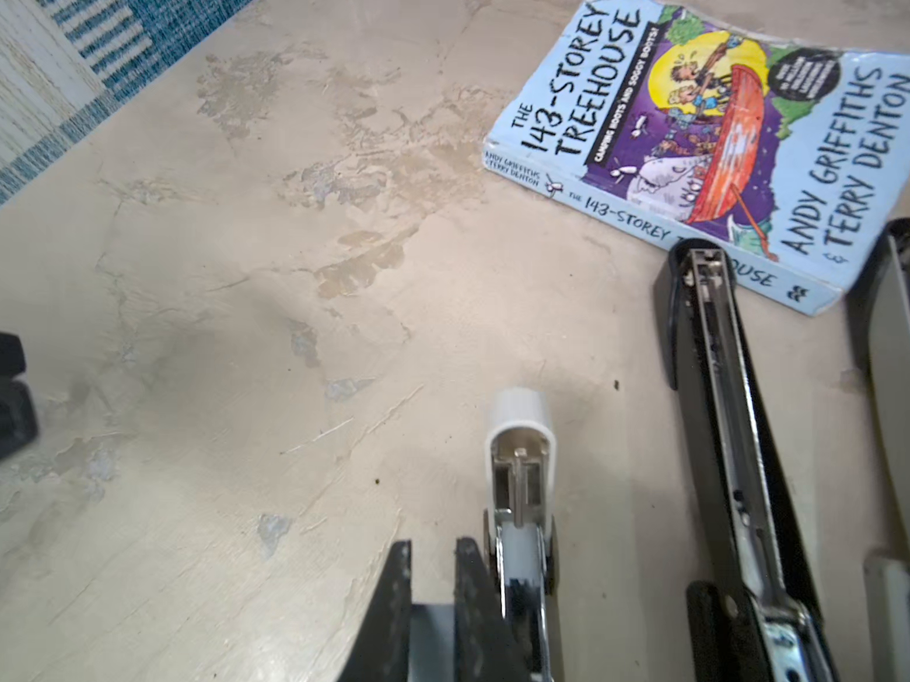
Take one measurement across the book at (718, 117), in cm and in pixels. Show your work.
True size ~ 13.2 cm
Edges: (660, 246), (756, 34)
Size in the image = sqrt((756 - 660)**2 + (246 - 34)**2) = 233 px
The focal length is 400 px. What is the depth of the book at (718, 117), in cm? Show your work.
Distance from the camera = focal length * true size / size in the image = 400 * 13.2 / 233 = 22.7 cm
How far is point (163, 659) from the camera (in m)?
0.168
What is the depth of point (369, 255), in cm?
24.7
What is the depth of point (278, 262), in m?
0.256
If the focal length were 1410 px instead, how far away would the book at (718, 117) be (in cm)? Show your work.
Distance from the camera = focal length * true size / size in the image = 1410 * 13.2 / 233 = 79.9 cm
